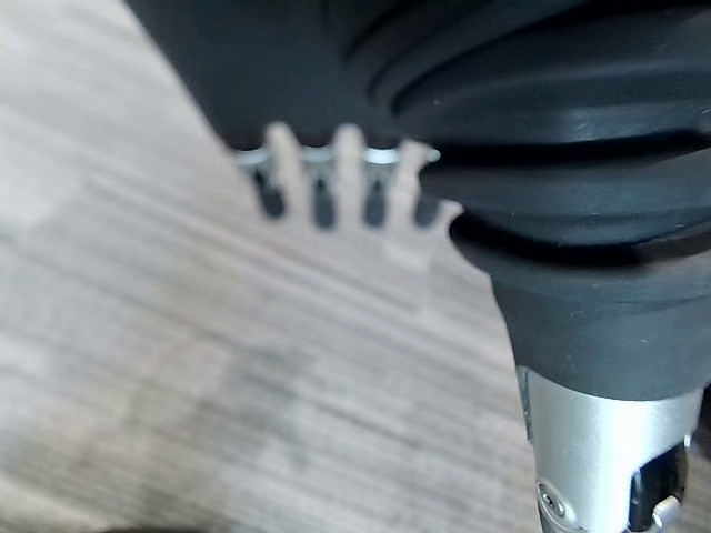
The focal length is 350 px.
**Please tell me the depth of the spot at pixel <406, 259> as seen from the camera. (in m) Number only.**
0.345

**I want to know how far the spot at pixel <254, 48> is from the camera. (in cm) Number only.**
7.5

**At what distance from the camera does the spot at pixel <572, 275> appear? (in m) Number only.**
0.068

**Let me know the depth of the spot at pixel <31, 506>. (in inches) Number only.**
8.5

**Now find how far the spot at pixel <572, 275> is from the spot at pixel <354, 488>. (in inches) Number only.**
10.0

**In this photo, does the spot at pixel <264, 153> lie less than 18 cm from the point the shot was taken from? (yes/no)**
Yes.

